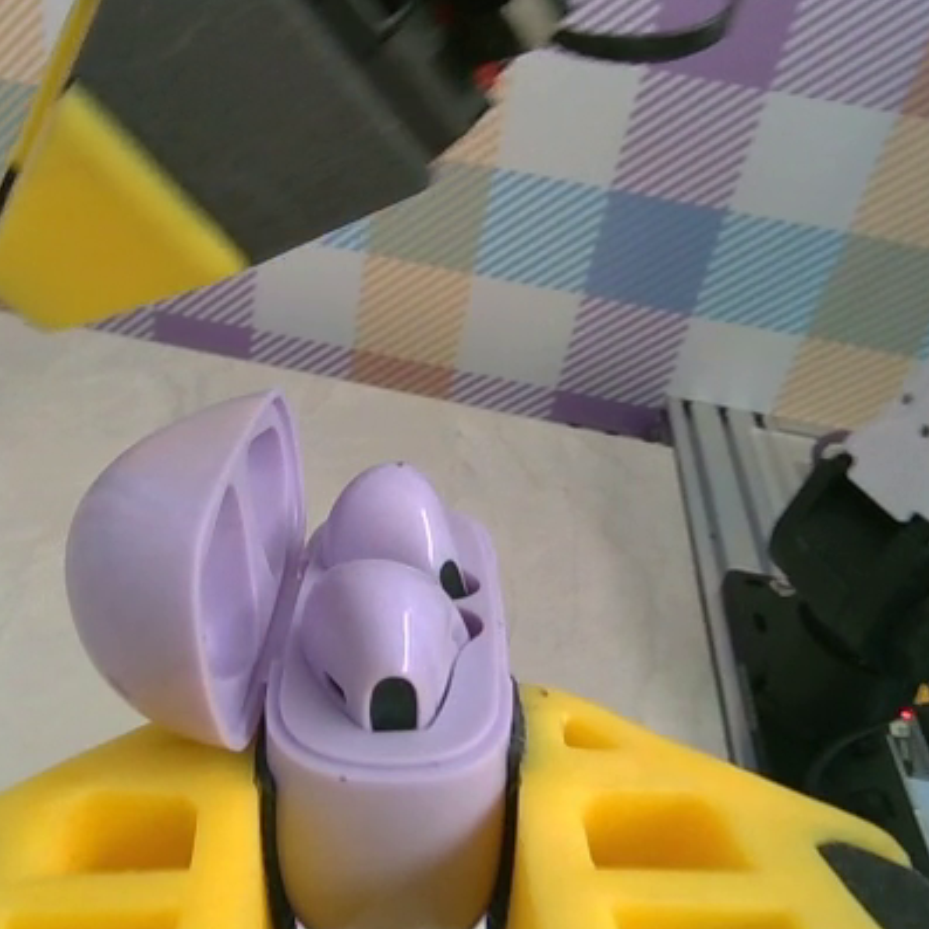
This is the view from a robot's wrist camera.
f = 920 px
### For someone behind the camera facing the same way, is the lid on their right-hand side?
A: yes
B: no
B

### Turned upside down by a half turn, would the image show the lid in its left half?
A: yes
B: no
B

